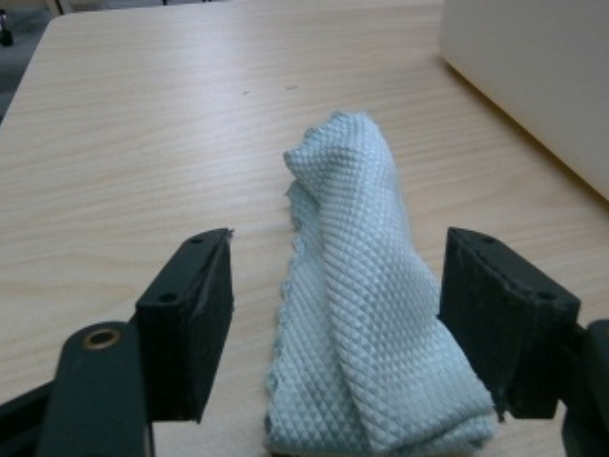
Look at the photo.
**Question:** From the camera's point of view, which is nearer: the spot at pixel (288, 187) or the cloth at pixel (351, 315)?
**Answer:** the cloth at pixel (351, 315)

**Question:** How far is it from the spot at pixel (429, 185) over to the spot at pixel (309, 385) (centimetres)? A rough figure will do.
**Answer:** 14cm

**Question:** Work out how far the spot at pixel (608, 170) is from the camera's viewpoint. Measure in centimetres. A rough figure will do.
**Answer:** 20cm

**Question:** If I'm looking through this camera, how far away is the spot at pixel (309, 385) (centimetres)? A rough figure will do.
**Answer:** 12cm

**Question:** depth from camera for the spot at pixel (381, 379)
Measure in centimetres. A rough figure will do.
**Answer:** 10cm

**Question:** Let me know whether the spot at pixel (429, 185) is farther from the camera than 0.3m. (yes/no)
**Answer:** no

